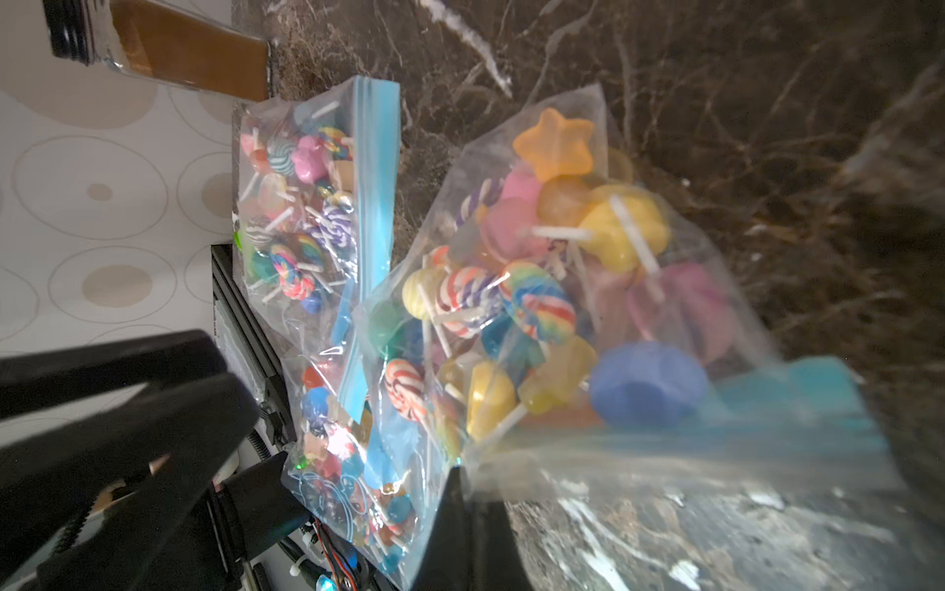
Looking at the gripper, is the brown bottle near column 159, row 42 off to its left or its right? -> left
need to line up on the ziploc bag near column 320, row 152, how much each way
Answer in centimetres. -> left 7.9; up 7.2
How far does the hand need to go straight ahead to be even with the ziploc bag near column 320, row 152 in centimetres? Just the number. -> 11.9
Suppose you drive the end effector forward by 40 cm. Would you still come up short of the brown bottle near column 159, row 42? -> no
